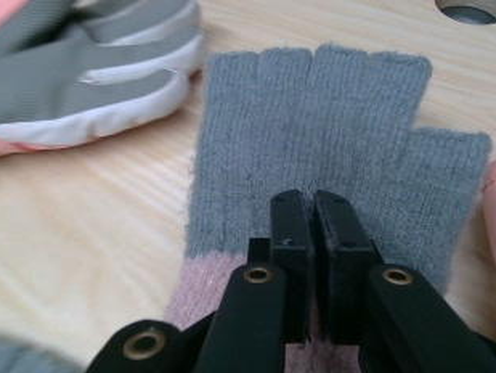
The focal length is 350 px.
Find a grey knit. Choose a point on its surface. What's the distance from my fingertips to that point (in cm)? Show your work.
Where the fingertips would meet: pixel (299, 219), depth ≈ 11.2 cm
Grey knit: pixel (308, 118), depth ≈ 13.4 cm
Ahead = object depth - fingertip depth = 13.4 - 11.2 = 2.2 cm
Right of the fingertips ≈ 0.5 cm
Down from the fingertips ≈ -3.7 cm
Distance = sqrt(ahead^2 + right^2 + down^2) = sqrt(2.2^2 + 0.5^2 + (-3.7)^2) = 4.3 cm
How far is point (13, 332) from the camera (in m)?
0.147
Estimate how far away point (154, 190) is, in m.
0.176
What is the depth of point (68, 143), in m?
0.178
